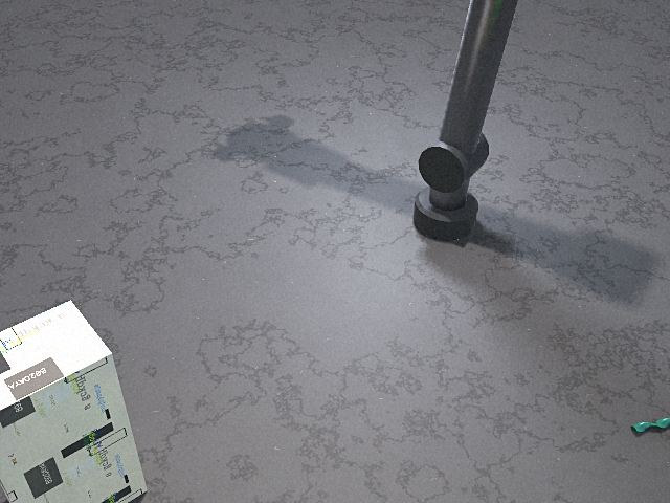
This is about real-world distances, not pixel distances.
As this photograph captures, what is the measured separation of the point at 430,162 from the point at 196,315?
1.006 feet

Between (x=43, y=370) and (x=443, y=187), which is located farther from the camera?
(x=443, y=187)

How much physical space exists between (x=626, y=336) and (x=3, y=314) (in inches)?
25.39

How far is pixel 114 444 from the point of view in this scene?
0.537 m

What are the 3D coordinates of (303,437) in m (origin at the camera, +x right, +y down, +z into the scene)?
(-0.028, 0.165, 0.639)

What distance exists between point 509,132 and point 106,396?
2.427 feet

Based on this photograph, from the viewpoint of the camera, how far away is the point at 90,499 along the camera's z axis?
21.72 inches

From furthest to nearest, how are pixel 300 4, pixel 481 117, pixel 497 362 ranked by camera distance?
pixel 300 4
pixel 481 117
pixel 497 362

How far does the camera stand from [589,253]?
33.29 inches

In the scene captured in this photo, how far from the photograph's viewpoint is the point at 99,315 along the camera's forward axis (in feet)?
2.447

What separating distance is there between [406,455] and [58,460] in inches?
11.29

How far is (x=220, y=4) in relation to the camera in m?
1.385

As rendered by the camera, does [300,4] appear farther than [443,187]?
Yes

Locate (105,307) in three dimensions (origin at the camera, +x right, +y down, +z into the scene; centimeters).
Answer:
(-24.2, 5.9, 75.5)

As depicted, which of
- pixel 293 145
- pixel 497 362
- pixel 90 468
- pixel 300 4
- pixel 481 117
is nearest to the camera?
pixel 90 468

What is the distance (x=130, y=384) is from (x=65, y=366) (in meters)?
0.211

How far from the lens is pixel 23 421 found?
1.526 feet

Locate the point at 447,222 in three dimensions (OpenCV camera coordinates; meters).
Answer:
(0.131, -0.033, 0.834)

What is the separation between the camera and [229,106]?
108.6cm

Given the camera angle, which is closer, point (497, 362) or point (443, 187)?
point (497, 362)

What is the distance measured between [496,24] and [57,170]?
23.26 inches

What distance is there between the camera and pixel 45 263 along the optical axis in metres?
0.805

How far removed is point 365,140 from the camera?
1.022 meters
